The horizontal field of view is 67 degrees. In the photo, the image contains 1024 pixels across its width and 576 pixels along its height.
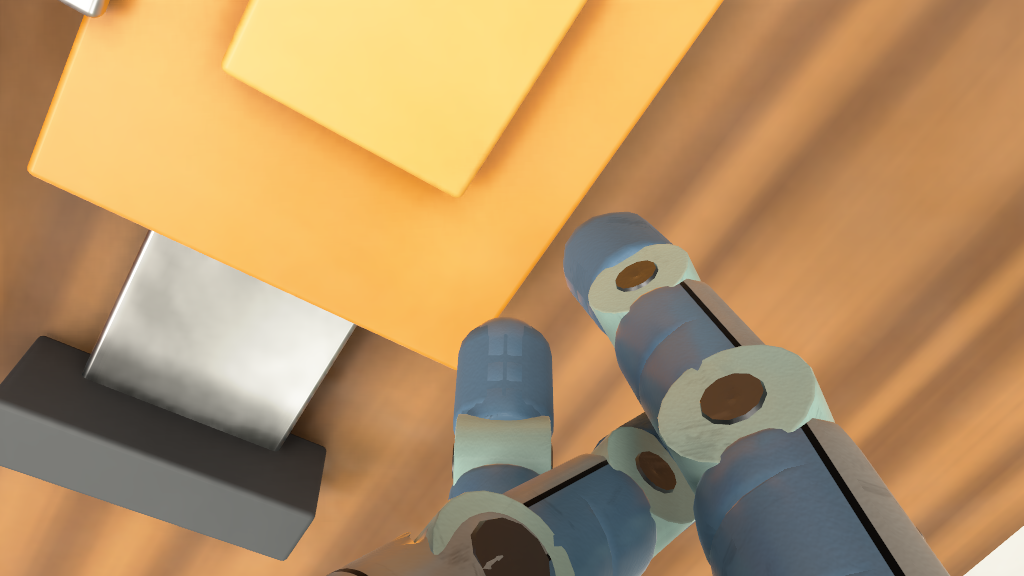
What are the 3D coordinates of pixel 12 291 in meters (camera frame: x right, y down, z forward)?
(-0.154, 0.001, 0.241)

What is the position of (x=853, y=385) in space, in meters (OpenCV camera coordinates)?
(0.127, 0.036, 0.289)

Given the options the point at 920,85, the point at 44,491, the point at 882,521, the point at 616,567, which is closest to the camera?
the point at 882,521

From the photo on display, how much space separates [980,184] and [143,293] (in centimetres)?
26.4

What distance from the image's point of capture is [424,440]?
284 mm

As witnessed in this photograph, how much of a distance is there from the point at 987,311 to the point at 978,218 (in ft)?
0.130

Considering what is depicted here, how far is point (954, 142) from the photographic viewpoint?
0.803 ft

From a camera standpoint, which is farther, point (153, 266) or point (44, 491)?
point (44, 491)

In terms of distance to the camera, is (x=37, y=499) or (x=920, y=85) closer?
(x=920, y=85)

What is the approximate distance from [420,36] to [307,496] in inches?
6.27

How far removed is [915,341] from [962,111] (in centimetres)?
8.5

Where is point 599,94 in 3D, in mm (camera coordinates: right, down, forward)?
(21, -46, 187)

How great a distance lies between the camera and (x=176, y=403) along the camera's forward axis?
0.823 ft

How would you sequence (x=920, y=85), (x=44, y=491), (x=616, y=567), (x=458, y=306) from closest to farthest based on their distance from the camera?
(x=616, y=567), (x=458, y=306), (x=920, y=85), (x=44, y=491)

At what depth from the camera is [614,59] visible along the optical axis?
0.183m

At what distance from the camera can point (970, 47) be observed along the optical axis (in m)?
0.230

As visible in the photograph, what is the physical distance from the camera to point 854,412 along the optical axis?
0.971 feet

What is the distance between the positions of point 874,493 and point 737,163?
0.611 feet

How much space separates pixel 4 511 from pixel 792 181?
298 millimetres

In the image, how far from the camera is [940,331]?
28.1 cm

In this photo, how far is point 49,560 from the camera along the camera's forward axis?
0.971 ft

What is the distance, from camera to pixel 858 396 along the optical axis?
29.2 cm

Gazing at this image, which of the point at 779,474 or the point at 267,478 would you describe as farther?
the point at 267,478
